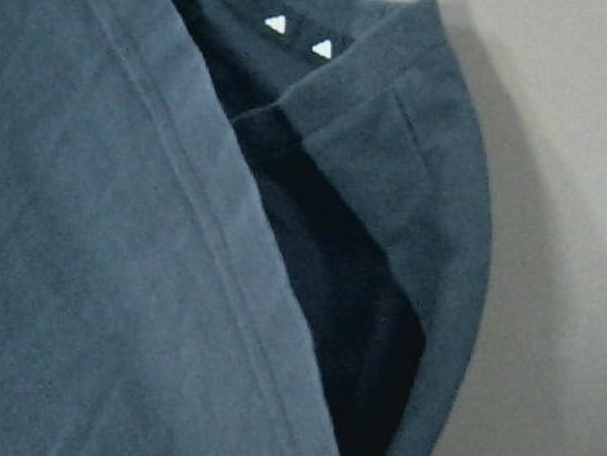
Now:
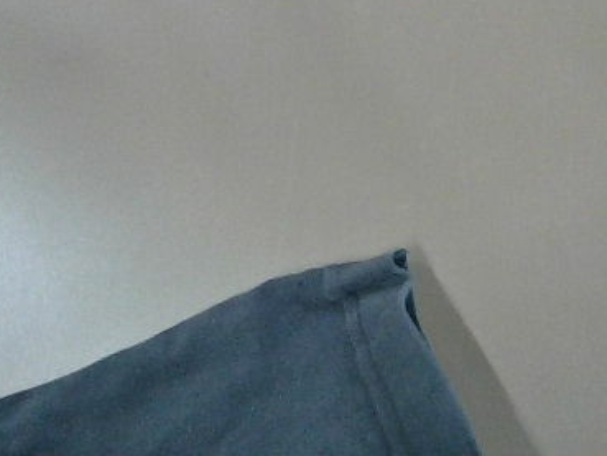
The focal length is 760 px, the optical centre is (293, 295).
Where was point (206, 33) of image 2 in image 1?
out of view
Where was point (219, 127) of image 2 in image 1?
out of view
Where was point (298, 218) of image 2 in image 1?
out of view
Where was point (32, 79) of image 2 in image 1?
out of view
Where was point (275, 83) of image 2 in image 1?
out of view
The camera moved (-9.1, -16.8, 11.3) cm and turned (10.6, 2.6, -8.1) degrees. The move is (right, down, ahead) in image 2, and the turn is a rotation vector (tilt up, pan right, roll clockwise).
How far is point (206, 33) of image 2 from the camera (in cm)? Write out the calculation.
Same point in image 1: out of view, so can't triangulate
Depth by eye ≈ 29.1 cm
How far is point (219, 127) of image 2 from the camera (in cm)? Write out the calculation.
Same point in image 1: out of view, so can't triangulate
Depth by eye ≈ 27.4 cm
